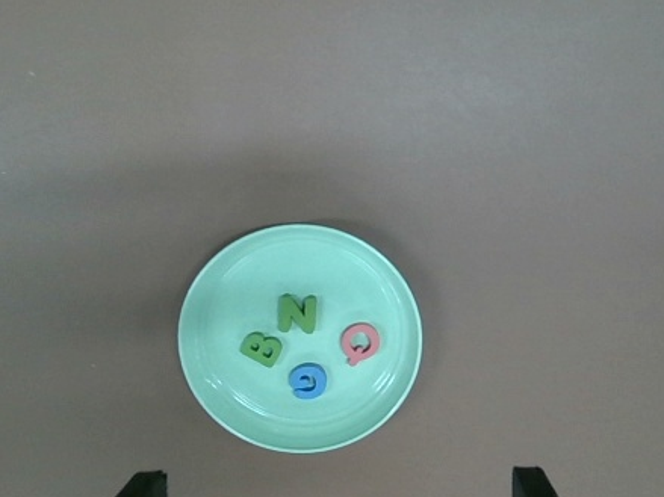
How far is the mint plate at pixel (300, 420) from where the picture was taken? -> roughly 509 mm
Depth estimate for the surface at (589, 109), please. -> roughly 461 mm
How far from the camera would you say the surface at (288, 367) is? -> roughly 507 mm
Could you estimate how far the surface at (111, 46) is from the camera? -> roughly 463 mm
